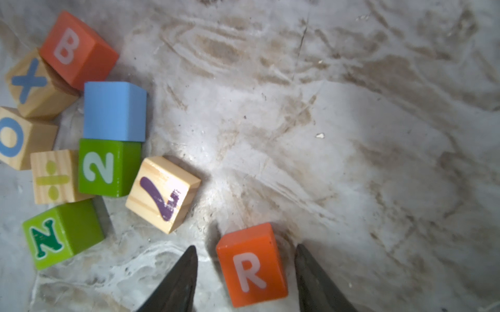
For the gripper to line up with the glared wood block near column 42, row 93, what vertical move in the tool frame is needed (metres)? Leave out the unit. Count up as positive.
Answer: +0.072
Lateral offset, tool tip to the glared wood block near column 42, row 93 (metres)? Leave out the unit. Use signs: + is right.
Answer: -0.123
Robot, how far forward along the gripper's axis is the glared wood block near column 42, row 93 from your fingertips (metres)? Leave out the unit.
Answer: 0.045
